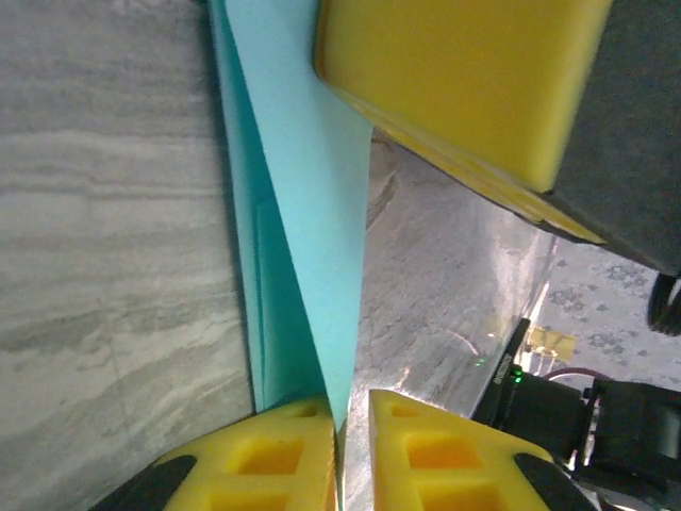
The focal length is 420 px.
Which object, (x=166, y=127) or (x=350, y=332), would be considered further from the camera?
(x=350, y=332)

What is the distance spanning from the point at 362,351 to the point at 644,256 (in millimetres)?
72

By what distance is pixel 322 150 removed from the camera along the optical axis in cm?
7.4

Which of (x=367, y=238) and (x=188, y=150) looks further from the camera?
(x=367, y=238)

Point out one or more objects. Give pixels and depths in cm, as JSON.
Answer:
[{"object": "paper", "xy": [308, 212], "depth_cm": 7.4}]

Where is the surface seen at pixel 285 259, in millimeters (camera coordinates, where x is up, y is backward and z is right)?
(-1, -75, -11)

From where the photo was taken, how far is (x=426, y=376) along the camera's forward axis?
17.9 cm

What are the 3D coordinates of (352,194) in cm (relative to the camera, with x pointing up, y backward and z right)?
(1.2, -8.5, 0.1)

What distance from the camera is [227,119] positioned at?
58 mm

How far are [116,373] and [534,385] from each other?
37.3 centimetres

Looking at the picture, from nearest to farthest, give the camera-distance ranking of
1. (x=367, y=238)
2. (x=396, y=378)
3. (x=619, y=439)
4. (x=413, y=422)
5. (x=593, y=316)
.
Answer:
(x=413, y=422)
(x=367, y=238)
(x=396, y=378)
(x=619, y=439)
(x=593, y=316)

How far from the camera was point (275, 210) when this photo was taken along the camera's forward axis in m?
0.07

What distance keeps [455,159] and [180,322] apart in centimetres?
5.0

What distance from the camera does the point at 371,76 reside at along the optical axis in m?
0.06

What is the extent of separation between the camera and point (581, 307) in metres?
0.62

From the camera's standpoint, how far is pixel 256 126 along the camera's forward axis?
63 millimetres

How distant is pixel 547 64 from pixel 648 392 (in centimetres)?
35.5

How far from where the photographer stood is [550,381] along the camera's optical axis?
36.4cm
